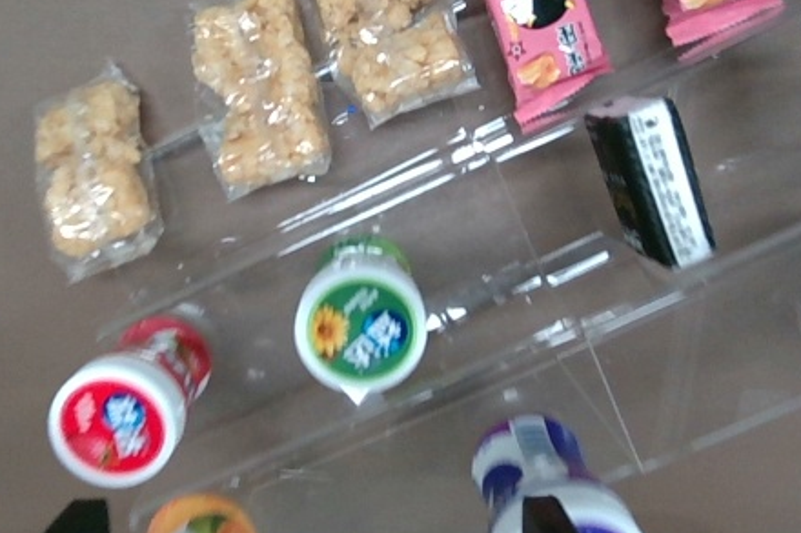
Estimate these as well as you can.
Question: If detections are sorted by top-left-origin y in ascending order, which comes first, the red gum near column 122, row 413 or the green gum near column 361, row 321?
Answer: the green gum

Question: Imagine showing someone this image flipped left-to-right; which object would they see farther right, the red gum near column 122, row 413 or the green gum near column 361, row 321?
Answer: the red gum

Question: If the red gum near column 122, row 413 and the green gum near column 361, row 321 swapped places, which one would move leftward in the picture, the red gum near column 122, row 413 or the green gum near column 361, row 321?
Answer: the green gum

